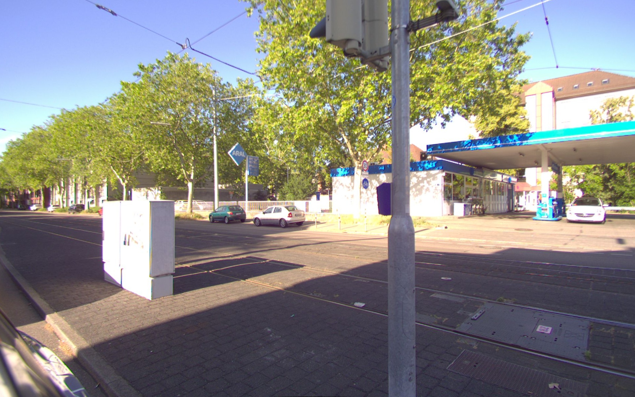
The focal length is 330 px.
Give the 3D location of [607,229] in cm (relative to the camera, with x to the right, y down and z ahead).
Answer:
(1383, 144, 1549)

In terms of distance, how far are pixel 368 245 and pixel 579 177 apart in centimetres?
4200

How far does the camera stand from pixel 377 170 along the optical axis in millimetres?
25927

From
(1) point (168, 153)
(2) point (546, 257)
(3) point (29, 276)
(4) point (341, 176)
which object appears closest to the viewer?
(3) point (29, 276)

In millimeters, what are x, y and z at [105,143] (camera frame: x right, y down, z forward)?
(-24018, -6114, 38371)

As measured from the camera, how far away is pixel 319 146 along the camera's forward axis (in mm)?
24250

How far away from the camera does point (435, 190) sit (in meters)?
23.0

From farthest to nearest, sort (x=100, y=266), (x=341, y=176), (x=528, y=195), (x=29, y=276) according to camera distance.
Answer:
1. (x=528, y=195)
2. (x=341, y=176)
3. (x=100, y=266)
4. (x=29, y=276)

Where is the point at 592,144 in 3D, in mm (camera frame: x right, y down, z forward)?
(16804, -3079, 19842)

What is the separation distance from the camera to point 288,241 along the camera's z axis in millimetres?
11822

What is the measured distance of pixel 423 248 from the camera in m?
9.83

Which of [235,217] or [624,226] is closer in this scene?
[624,226]

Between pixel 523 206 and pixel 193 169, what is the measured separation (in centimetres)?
4097

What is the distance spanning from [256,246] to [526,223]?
16.3 meters

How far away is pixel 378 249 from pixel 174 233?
6279 mm

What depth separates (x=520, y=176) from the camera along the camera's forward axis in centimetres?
5536

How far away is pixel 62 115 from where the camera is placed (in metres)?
50.2

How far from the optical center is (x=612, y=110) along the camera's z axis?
43.5 m

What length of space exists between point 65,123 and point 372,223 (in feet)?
169

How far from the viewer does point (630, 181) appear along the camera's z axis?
36.3 meters

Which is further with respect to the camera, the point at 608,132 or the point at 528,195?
the point at 528,195

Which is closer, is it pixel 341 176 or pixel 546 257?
pixel 546 257

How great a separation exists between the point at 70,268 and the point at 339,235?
11192 millimetres
